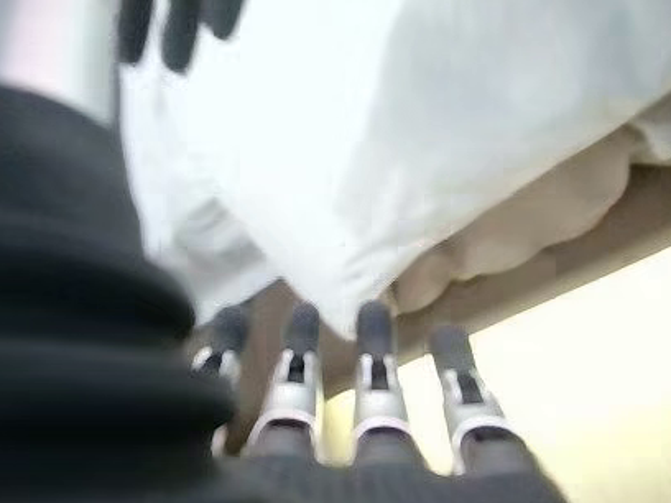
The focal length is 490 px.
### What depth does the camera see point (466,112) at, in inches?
13.7

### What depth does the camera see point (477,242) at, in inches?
19.2

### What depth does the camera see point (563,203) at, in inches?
17.7

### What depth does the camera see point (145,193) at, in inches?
24.9

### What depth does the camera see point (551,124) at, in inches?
13.2

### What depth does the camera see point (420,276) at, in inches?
20.7

